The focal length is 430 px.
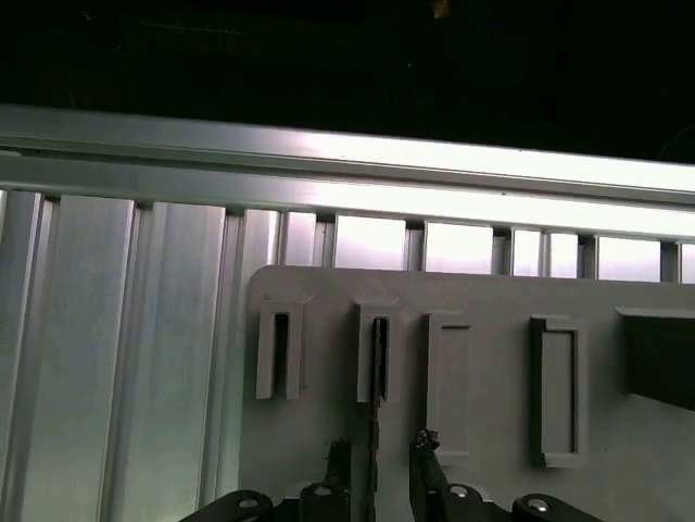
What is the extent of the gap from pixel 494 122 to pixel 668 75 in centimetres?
48.8

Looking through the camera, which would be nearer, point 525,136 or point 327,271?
point 327,271

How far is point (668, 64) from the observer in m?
1.019

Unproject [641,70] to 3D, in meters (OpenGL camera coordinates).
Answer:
(0.704, 0.469, -1.015)

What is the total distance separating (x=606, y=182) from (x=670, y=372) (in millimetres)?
86

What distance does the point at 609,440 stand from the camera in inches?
7.18

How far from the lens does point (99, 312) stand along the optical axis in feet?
0.588

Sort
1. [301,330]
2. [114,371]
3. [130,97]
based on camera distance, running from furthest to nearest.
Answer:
[130,97]
[114,371]
[301,330]

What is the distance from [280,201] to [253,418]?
3.59 inches

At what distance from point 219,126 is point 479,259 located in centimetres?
12.7

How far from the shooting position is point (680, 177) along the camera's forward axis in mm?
198

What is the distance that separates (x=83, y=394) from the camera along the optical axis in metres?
0.177

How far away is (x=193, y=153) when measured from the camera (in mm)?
185

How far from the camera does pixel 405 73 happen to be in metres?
0.992

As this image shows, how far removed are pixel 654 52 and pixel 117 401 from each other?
1314 millimetres

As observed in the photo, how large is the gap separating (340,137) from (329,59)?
0.899 meters

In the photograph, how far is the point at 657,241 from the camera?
196 mm

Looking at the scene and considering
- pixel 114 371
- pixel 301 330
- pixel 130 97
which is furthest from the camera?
pixel 130 97

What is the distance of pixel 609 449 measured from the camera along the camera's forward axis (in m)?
0.182

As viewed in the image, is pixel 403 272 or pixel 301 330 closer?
pixel 301 330

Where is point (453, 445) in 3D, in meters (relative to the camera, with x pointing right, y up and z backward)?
(0.042, -0.070, -0.169)

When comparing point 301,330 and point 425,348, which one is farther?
point 425,348

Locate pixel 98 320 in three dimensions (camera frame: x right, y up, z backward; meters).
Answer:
(-0.104, -0.022, -0.179)
